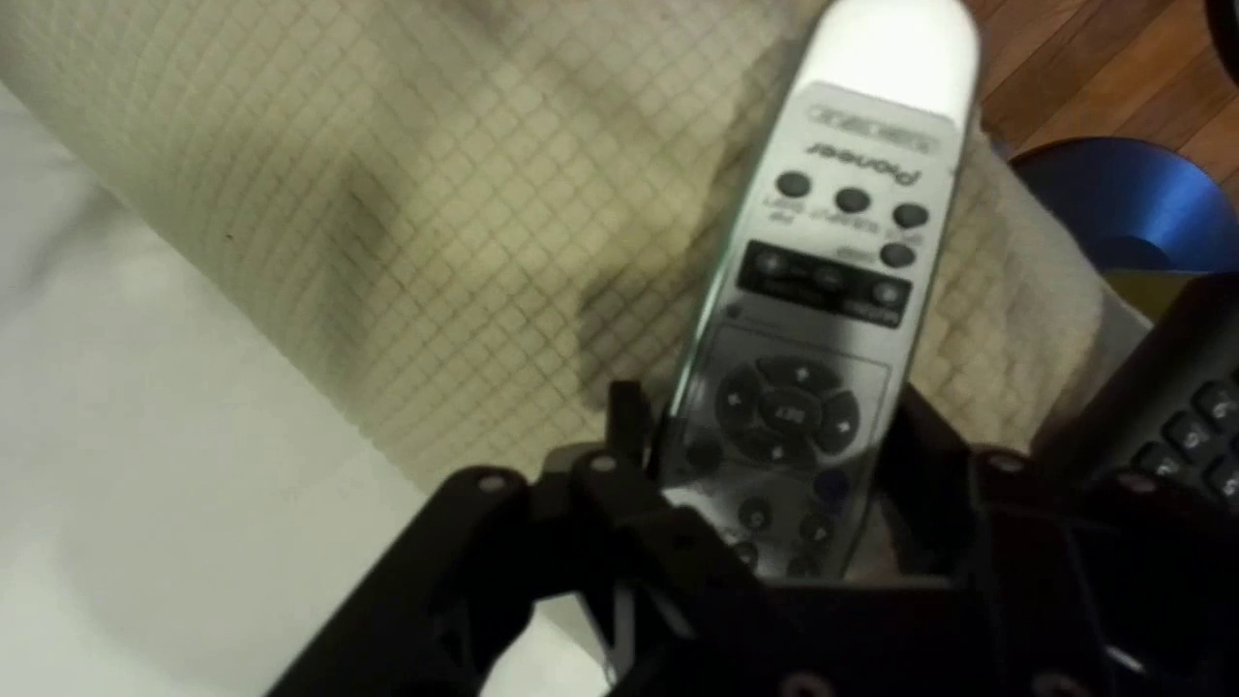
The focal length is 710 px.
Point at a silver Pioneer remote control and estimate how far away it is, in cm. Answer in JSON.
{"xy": [780, 409], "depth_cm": 13.9}
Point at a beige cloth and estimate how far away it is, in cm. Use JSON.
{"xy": [437, 170], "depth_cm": 16.2}
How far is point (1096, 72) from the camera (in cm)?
77.9
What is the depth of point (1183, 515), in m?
0.107
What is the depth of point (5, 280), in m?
0.351
